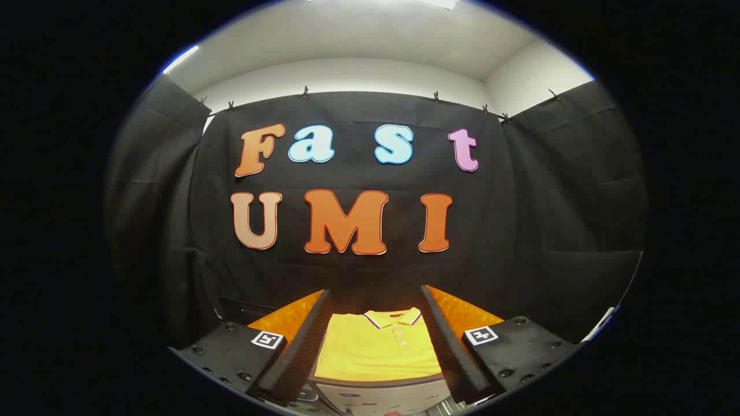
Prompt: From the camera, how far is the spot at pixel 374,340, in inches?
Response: Depth: 14.4 inches.

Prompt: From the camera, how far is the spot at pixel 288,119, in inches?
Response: Depth: 35.0 inches.

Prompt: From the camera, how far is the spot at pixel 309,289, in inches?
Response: Depth: 33.0 inches.

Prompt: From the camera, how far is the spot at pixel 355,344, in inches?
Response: Depth: 13.7 inches.

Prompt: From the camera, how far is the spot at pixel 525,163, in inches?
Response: Depth: 41.2 inches.

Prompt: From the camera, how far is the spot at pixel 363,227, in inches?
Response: Depth: 34.2 inches.

